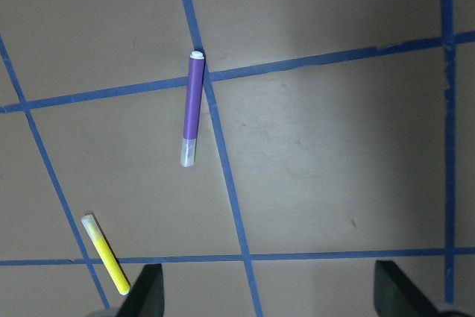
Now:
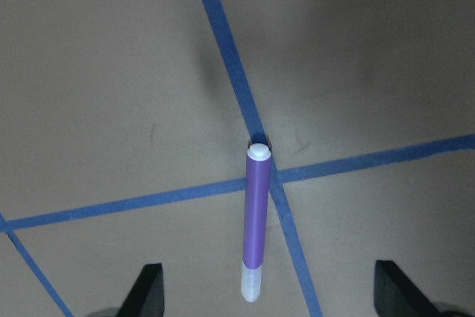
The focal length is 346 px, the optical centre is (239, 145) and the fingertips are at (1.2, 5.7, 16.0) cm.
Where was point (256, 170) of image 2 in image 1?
[193, 65]
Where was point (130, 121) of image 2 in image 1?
[121, 32]
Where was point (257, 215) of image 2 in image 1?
[193, 97]
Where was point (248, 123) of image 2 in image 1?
[193, 38]
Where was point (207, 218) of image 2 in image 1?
[163, 105]
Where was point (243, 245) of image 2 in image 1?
[184, 124]
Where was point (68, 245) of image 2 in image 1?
[67, 123]
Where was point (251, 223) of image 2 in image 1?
[189, 103]
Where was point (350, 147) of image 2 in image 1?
[252, 59]
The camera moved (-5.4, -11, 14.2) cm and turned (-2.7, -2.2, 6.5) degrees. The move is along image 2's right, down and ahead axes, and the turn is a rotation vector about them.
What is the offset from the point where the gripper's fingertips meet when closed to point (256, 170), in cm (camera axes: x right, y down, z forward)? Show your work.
Match in image 1: (193, 65)
Lens distortion: small
Without the rotation = (193, 65) rotated by (2.7, 2.2, -6.5) degrees = (196, 53)
Disparity in y = 53 - 170 = -117 px
Pixels from centre = 53 - 145 = -92 px
Depth = (focal length · move down - pixels from centre · move ahead) / disparity = (346 · (-11) - (-92) · 14.2) / (-117) = (-3806 - (-1306.4)) / (-117) = -2499.6 / (-117) = 21.4 cm
Right of the camera = (x - centre x) · depth / focal length = (256 - 239) · 21.4 / 346 = 1.1 cm
Down from the camera = (y - centre y) · depth / focal length = (170 - 145) · 21.4 / 346 = 1.5 cm
From the fingertips = (right, down, depth) - fingertips = (1.1, 1.5, 21.4) - (1.2, 5.7, 16.0) = (-0.1, -4.2, 5.4) cm
Would the fingertips close on that exact spot? no
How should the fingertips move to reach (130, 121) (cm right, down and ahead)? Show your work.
Match in image 1: (121, 32)
Lens distortion: small
Without the rotation = (121, 32) rotated by (2.7, 2.2, -6.5) degrees = (121, 29)
Disparity in y = 29 - 121 = -92 px
Pixels from centre = 29 - 145 = -116 px
Depth = (focal length · move down - pixels from centre · move ahead) / disparity = (346 · (-11) - (-116) · 14.2) / (-92) = (-3806 - (-1647.2)) / (-92) = -2158.8 / (-92) = 23.5 cm
Right of the camera = (x - centre x) · depth / focal length = (130 - 239) · 23.5 / 346 = -7.4 cm
Down from the camera = (y - centre y) · depth / focal length = (121 - 145) · 23.5 / 346 = -1.6 cm
From the fingertips = (right, down, depth) - fingertips = (-7.4, -1.6, 23.5) - (1.2, 5.7, 16.0) = (-8.6, -7.3, 7.5) cm
Would the fingertips close on that exact spot? no
